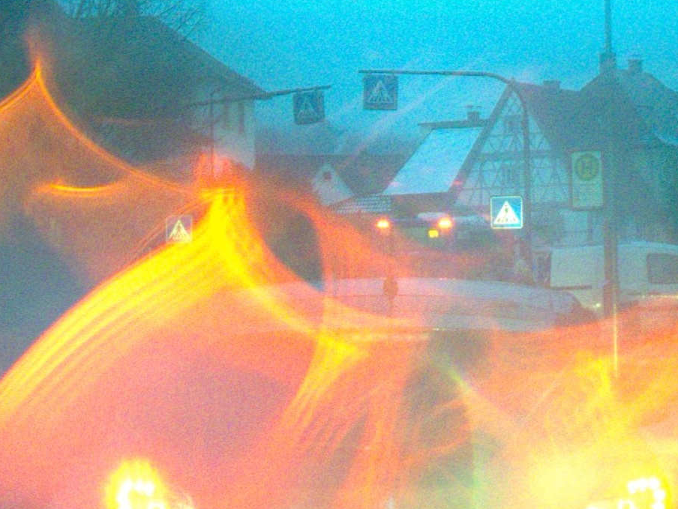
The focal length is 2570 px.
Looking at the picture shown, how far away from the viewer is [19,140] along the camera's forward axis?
45792 millimetres

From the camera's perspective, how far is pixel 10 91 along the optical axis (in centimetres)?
4434

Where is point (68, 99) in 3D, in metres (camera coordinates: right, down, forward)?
(-4.74, -2.70, 45.32)

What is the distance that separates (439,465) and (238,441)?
21.2 inches

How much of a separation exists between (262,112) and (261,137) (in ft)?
2.18

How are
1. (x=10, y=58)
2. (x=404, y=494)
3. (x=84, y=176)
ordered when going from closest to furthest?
(x=404, y=494)
(x=10, y=58)
(x=84, y=176)

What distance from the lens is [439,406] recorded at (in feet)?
21.1

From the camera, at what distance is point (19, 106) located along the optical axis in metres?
45.3

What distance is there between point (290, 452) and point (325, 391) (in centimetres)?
18

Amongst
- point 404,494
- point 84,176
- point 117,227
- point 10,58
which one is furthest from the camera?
point 117,227

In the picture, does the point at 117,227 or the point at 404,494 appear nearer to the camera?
the point at 404,494

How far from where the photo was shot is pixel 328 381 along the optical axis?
21.2ft

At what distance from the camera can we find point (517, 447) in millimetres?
6377

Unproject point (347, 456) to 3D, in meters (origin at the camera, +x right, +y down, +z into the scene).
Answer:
(0.02, 0.50, 6.37)

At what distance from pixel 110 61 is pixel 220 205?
24604mm

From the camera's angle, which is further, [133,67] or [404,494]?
[133,67]

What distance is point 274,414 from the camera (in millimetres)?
6496

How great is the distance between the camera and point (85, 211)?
6227 centimetres

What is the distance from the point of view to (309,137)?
232 ft

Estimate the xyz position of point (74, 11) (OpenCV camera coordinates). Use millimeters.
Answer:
(-4530, -4124, 44261)

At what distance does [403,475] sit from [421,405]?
18 centimetres

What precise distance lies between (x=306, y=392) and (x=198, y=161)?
64.1m
